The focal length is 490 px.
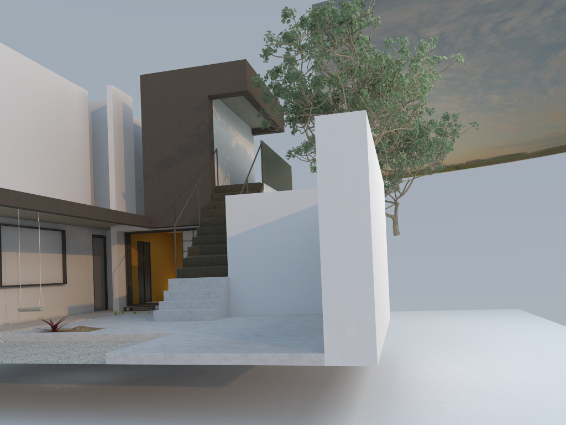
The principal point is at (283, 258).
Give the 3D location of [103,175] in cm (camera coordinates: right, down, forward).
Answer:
(-495, -229, 1346)

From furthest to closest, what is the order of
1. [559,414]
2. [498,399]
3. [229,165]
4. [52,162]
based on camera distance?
[229,165] → [52,162] → [498,399] → [559,414]

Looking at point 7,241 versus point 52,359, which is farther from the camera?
point 7,241

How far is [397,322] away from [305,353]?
934cm

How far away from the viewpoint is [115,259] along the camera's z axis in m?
12.4

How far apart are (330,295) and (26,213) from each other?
750 cm

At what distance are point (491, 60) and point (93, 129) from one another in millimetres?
15651

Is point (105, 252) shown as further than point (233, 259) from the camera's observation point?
Yes

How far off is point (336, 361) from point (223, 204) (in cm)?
721

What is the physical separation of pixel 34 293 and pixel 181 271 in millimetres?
3697

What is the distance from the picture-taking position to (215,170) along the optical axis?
1186 cm

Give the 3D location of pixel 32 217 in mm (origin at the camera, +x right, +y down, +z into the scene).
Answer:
(-5225, -864, 10173)

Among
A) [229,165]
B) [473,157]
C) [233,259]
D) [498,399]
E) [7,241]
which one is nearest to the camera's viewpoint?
[498,399]

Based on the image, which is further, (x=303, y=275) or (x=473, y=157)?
(x=473, y=157)

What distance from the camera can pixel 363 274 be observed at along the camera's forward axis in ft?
14.8

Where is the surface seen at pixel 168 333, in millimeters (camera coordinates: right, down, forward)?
(-1576, 1038, 6737)

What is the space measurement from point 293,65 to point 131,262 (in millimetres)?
6476

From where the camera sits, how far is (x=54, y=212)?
28.2 ft

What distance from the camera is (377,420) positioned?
491 cm

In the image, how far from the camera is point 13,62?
10.4m

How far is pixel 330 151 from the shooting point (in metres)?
4.59

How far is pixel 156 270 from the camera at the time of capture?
47.1 ft

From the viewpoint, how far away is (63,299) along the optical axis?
38.0 ft
